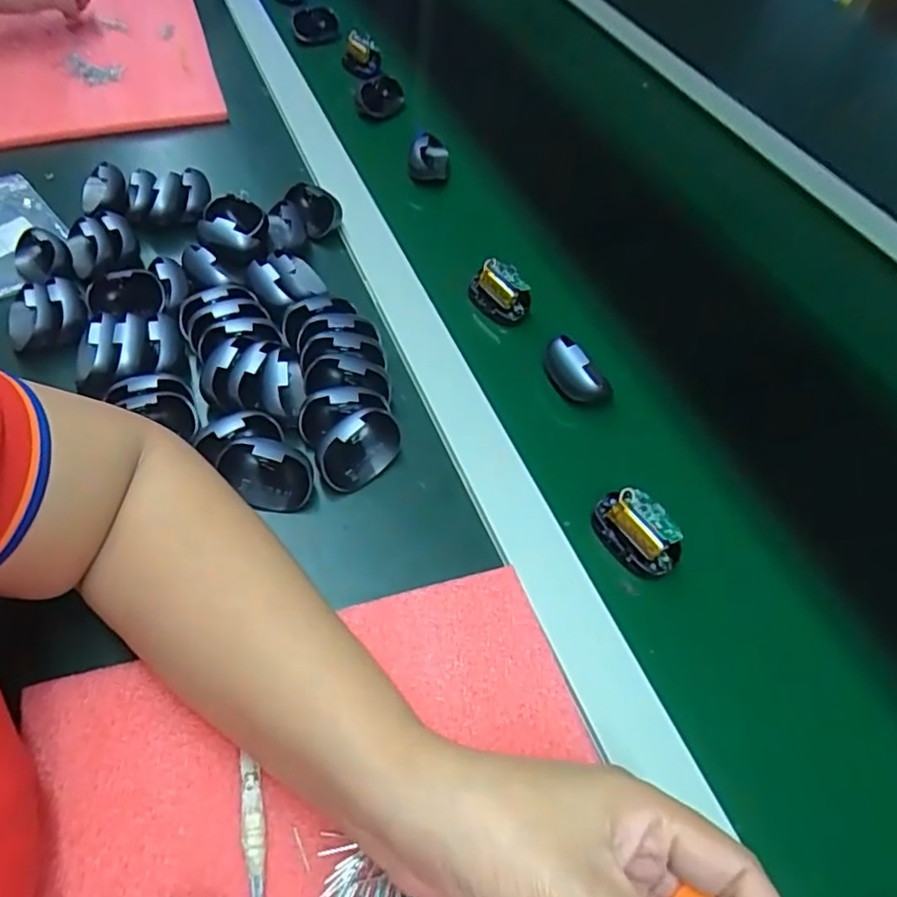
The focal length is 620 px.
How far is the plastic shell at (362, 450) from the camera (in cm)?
39.0
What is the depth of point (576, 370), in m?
0.42
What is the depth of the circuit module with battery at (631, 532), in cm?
36.9
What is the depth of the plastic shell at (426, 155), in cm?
58.9
